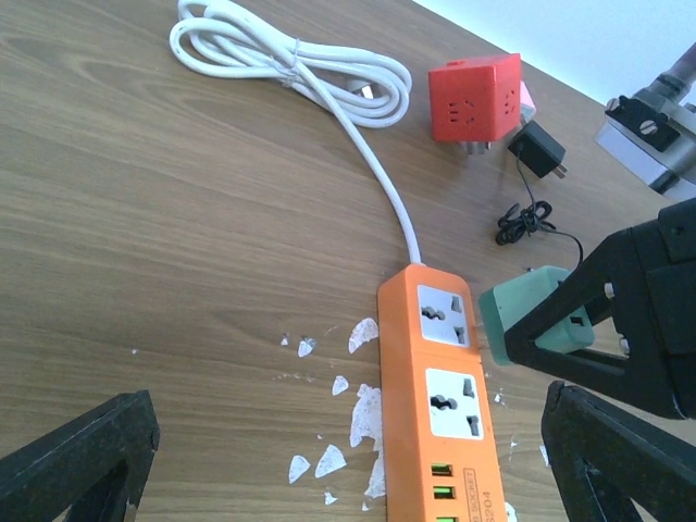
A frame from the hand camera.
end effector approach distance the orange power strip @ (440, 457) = 0.07 meters
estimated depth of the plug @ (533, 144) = 0.42 meters
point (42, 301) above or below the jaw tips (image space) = above
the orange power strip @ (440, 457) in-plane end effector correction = 0.04 meters right / 0.10 meters down
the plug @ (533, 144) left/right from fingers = 0.18 meters right
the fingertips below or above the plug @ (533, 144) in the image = below
